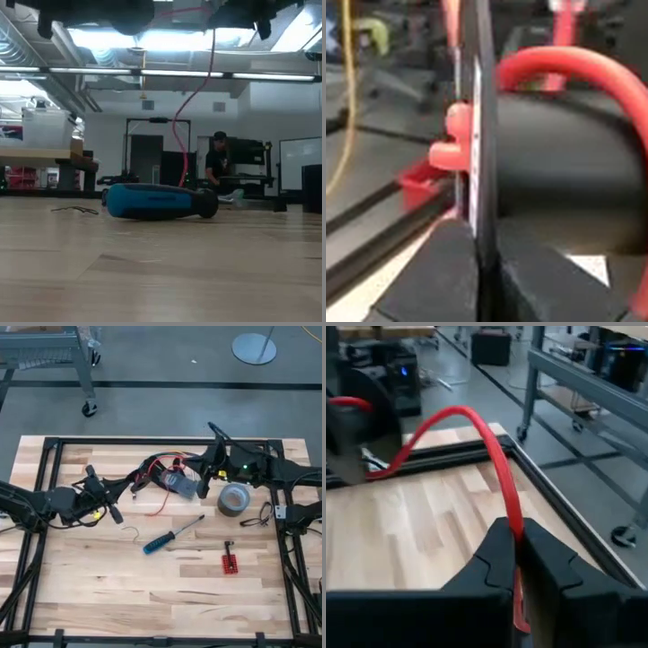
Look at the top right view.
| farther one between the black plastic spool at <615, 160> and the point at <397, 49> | The point at <397, 49> |
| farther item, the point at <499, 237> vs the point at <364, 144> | The point at <364, 144> |
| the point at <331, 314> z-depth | 60 cm |
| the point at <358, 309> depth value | 60 cm |
